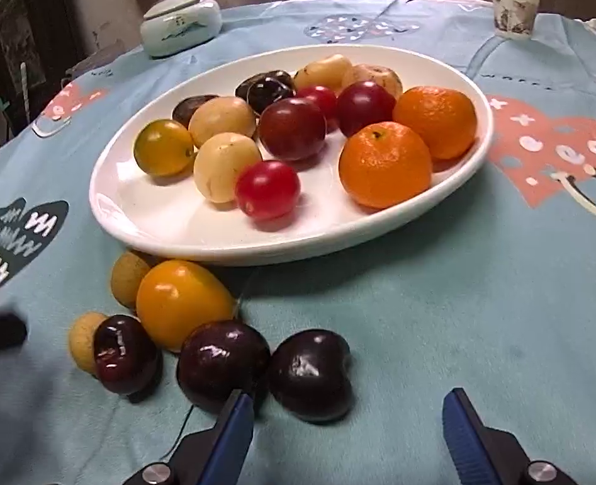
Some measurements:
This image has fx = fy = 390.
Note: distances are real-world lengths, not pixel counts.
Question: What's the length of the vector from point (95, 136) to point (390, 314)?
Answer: 36.0 centimetres

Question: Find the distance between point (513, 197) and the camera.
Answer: 19.0 centimetres

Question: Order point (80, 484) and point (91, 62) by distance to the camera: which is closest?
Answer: point (80, 484)

